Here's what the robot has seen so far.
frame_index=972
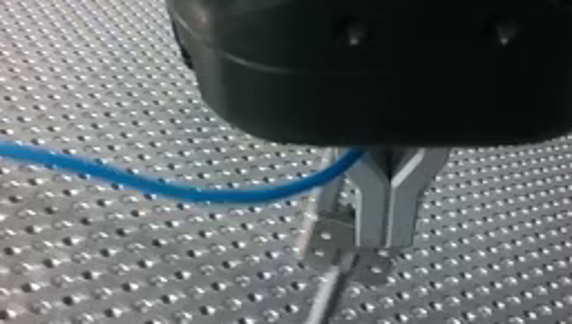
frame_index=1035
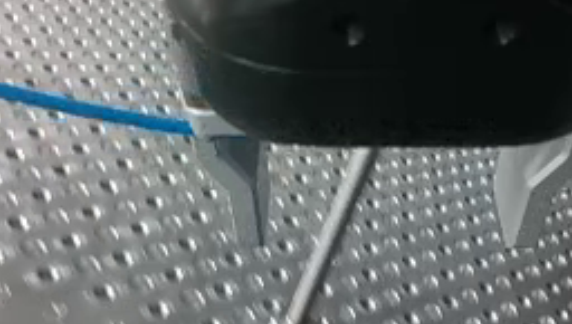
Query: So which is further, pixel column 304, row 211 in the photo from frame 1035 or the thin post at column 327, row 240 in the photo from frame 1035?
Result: pixel column 304, row 211 in the photo from frame 1035
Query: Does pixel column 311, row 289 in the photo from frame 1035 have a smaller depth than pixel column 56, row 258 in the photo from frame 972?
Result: Yes
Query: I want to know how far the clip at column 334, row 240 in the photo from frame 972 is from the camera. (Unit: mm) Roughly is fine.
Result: 211
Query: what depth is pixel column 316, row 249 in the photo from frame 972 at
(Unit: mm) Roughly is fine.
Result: 215
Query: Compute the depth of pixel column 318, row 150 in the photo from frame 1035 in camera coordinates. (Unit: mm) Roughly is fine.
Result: 382
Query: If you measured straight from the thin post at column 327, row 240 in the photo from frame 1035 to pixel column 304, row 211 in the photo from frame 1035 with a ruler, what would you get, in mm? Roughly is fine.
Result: 96
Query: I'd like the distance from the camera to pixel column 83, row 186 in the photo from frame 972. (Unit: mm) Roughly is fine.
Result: 406
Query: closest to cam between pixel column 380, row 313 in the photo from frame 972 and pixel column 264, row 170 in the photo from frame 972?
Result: pixel column 380, row 313 in the photo from frame 972
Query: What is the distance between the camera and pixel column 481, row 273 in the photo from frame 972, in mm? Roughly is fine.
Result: 428
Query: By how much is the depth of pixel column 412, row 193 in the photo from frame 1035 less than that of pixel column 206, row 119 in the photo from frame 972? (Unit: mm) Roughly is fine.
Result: 141
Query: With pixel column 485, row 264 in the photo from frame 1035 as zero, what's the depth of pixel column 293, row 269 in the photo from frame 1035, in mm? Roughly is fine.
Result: -51
